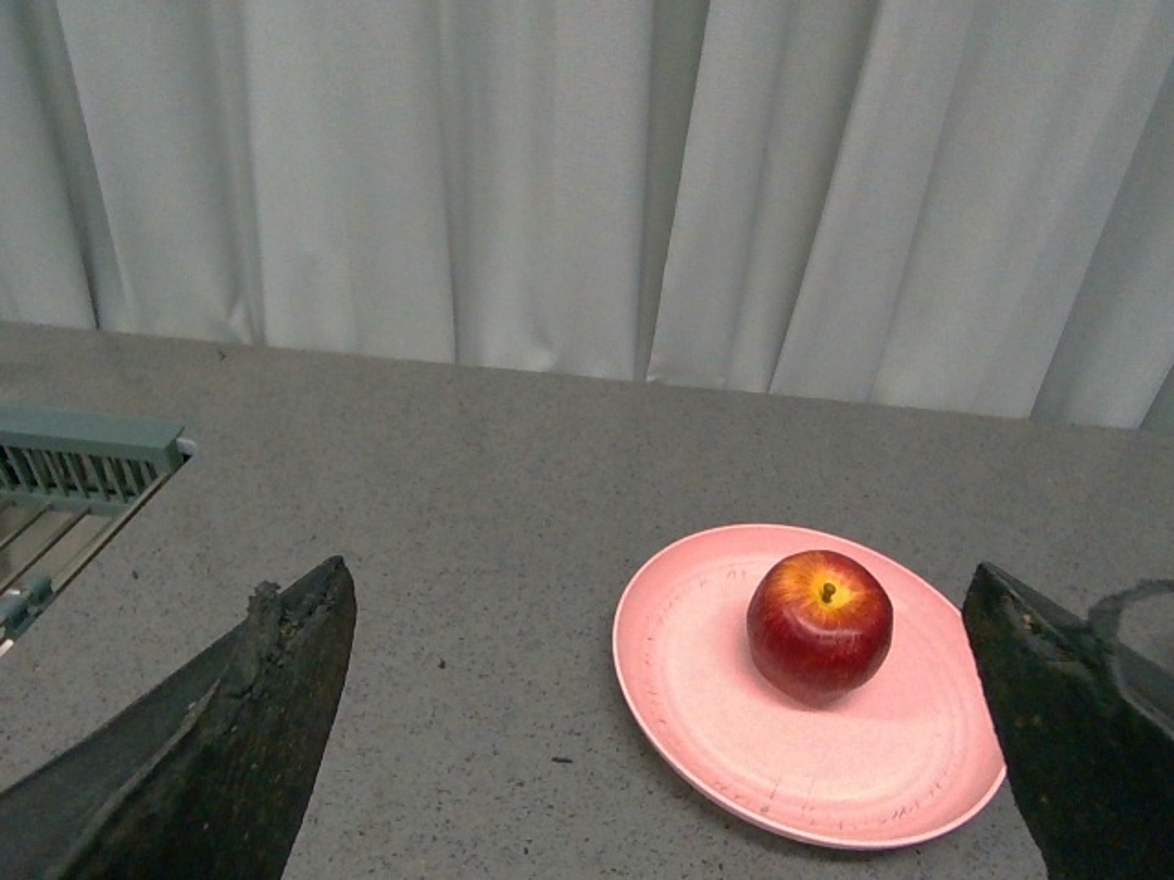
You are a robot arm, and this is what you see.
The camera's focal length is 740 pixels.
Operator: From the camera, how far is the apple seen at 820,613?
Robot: 39.2 centimeters
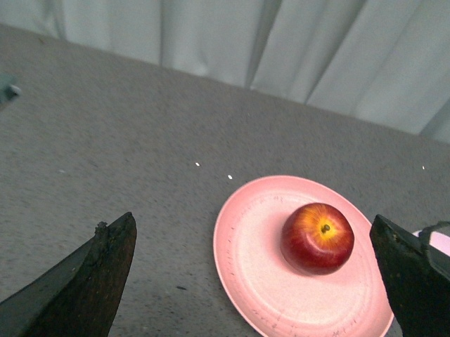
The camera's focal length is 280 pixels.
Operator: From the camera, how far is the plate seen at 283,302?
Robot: 31.3 centimeters
